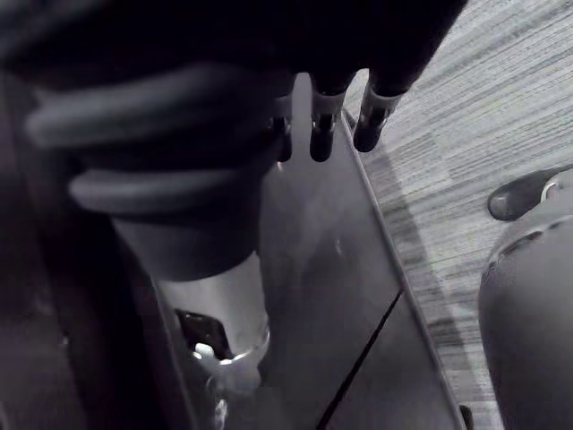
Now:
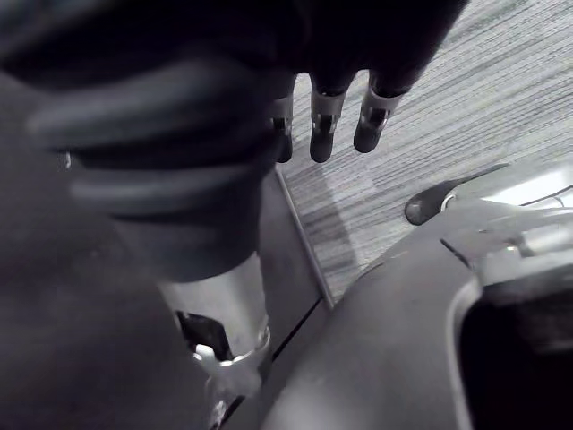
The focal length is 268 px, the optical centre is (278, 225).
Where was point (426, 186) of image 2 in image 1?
[514, 177]
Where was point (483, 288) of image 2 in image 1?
out of view
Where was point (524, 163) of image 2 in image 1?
out of view
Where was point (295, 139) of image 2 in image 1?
hidden
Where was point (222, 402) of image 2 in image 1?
on the gripper
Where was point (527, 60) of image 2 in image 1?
out of view
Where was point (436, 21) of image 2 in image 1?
on the gripper
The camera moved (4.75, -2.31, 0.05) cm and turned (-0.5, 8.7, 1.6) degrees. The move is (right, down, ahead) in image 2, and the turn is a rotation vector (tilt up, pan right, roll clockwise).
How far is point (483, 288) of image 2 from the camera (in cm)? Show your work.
In image 1: out of view, so can't triangulate
Depth ≈ 8.0 cm
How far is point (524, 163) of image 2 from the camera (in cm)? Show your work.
In image 1: out of view, so can't triangulate
Depth ≈ 46.1 cm
